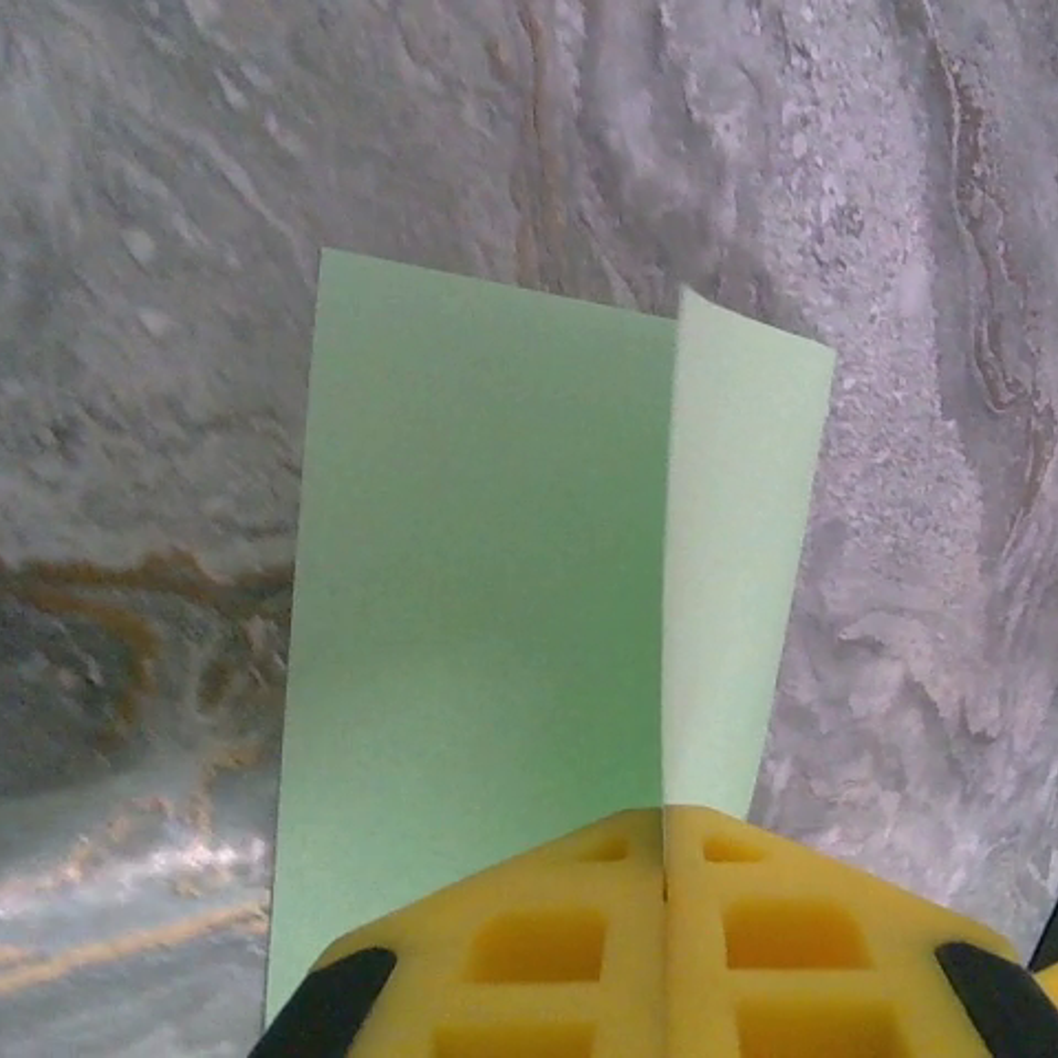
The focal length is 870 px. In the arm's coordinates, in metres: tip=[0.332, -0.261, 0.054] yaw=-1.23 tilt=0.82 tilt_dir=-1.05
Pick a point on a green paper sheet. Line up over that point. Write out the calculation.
Green paper sheet: at (494, 594)
Where the gripper would land: (462, 730)
Error right in the image ~ 0.007 m
Error up in the image ~ 0.019 m
Image right, in the arm's axes = (cos(yaw), sin(yaw)) = (cos(-1.23), sin(-1.23)) = (0.334, -0.942)
Image up, in the arm's axes = (-sin(yaw), cos(yaw)) = (0.942, 0.334)
Move = error right * image right + error up * image up = 0.007 * (0.334, -0.942) + 0.019 * (0.942, 0.334) = (0.020, 0.000) m
Target = tip + move = (0.332, -0.261) + (0.020, 0.000) = (0.352, -0.261) m
Length of the move = sqrt(0.020**2 + 0.000**2) = 0.02000 m
Lined up already (within 0.02 m)? 0.02000 >= 0.02, so no
